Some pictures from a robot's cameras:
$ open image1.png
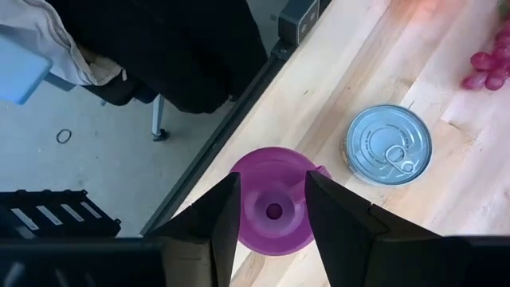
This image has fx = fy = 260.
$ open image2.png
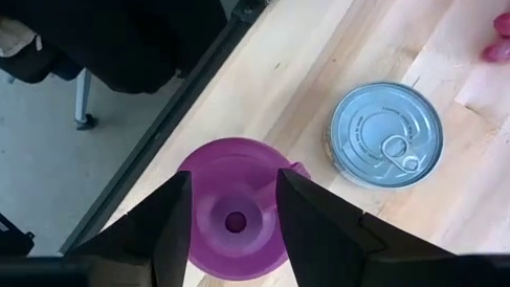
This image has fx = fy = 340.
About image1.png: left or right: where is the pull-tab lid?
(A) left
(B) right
B
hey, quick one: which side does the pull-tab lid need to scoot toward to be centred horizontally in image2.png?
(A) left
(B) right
A
